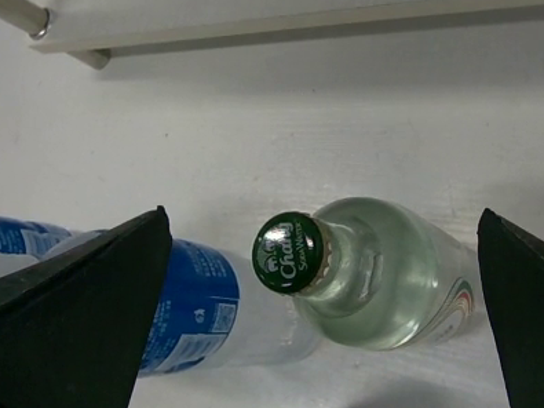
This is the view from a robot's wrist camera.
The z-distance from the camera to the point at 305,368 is 35.1cm.
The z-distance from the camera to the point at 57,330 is 10.0cm.
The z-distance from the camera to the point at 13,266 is 20.1cm.
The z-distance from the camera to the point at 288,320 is 31.5cm.
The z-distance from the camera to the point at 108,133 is 50.5cm.
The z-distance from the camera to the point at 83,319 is 10.9cm.
